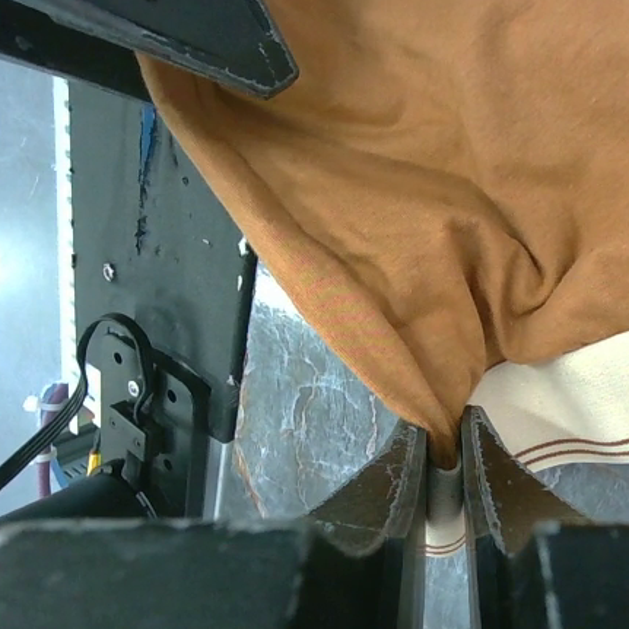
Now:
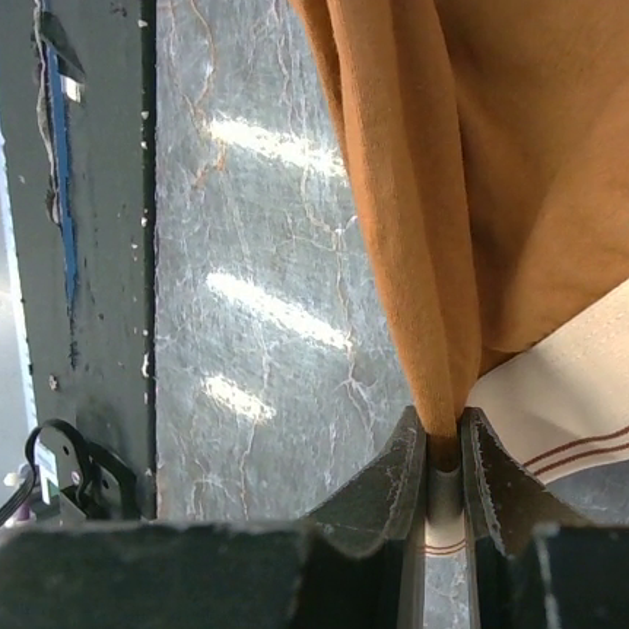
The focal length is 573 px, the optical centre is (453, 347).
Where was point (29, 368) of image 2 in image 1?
[73, 260]
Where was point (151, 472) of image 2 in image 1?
[233, 380]
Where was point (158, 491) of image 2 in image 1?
[240, 404]
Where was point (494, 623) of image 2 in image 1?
on the gripper
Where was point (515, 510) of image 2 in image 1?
on the gripper
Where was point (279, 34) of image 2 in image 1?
out of view
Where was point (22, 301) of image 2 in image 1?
[71, 172]
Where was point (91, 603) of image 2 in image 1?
on the gripper
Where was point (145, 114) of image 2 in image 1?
out of view
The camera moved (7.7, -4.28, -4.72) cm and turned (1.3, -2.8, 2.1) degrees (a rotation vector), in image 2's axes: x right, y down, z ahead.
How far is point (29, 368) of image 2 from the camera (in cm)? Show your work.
Match in image 1: (73, 260)
Lens distortion: small
Without the rotation = (73, 260) rotated by (-1.3, 2.8, -2.1) degrees = (111, 289)
Disparity in x = 111 − 29 = 82 px
Pixels from centre = 111 − 453 = -342 px
Depth = (focal length × move right − pixels from centre × move ahead) ÷ disparity = (573 × 7.7 − (-342) × (-4.72)) ÷ 82 = (4412.1 − 1614.24) ÷ 82 = 2797.86 ÷ 82 = 34.1 cm
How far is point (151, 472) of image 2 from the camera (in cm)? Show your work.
Match in image 1: (233, 380)
Lens distortion: small
Without the rotation = (233, 380) rotated by (-1.3, 2.8, -2.1) degrees = (266, 400)
Disparity in x = 266 − 151 = 115 px
Pixels from centre = 266 − 453 = -187 px
Depth = (focal length × move right − pixels from centre × move ahead) ÷ disparity = (573 × 7.7 − (-187) × (-4.72)) ÷ 115 = (4412.1 − 882.64) ÷ 115 = 3529.46 ÷ 115 = 30.7 cm
